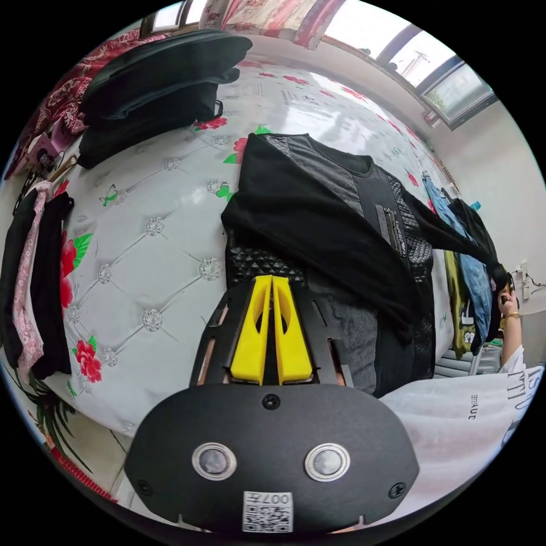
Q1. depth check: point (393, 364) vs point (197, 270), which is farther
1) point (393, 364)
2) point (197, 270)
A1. 1)

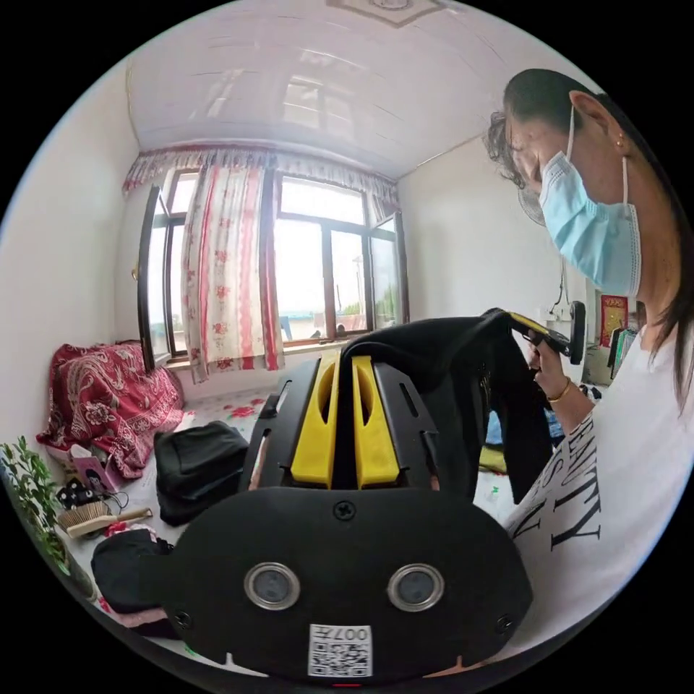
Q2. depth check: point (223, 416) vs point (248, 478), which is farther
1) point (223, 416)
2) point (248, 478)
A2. 1)

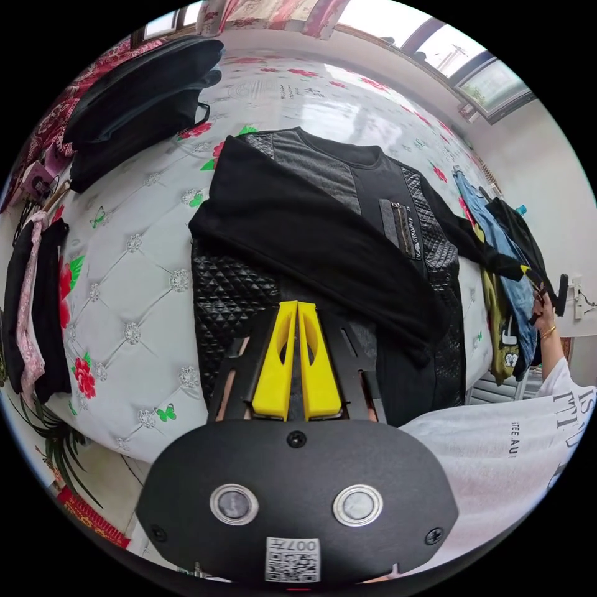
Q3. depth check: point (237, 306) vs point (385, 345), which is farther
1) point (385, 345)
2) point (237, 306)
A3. 1)

